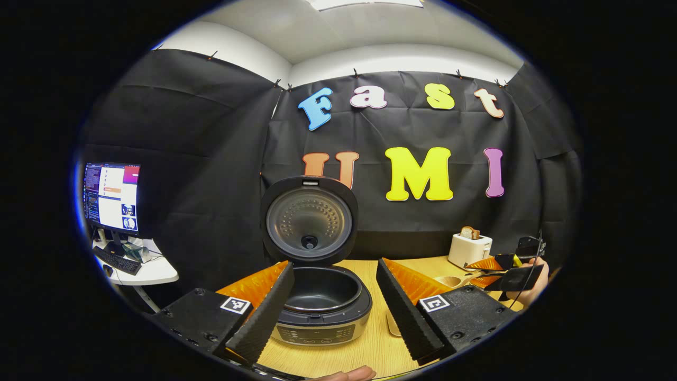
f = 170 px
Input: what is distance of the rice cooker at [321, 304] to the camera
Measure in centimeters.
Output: 30.8
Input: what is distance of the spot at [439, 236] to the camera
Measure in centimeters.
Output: 69.5
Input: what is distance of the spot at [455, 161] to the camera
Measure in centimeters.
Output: 66.8
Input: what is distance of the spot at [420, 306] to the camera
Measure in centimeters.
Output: 5.9
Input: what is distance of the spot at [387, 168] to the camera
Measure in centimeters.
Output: 78.4
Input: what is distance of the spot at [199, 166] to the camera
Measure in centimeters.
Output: 62.4
